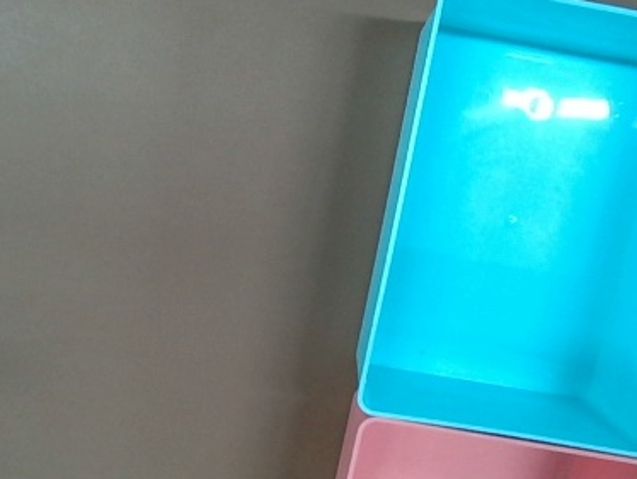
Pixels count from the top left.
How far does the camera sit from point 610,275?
Relative to the camera, point 610,275 sits at a depth of 23.8 inches.
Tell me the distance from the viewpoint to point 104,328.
The camera sees point 104,328 at a depth of 23.0 inches.
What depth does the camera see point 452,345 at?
Point 452,345 is at a depth of 23.9 inches.
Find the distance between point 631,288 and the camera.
The depth at point 631,288 is 23.1 inches.
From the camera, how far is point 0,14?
Point 0,14 sits 21.5 inches from the camera.
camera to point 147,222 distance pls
The depth at point 147,222 is 22.6 inches.
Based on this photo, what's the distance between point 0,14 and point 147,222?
Point 0,14 and point 147,222 are 8.2 inches apart.
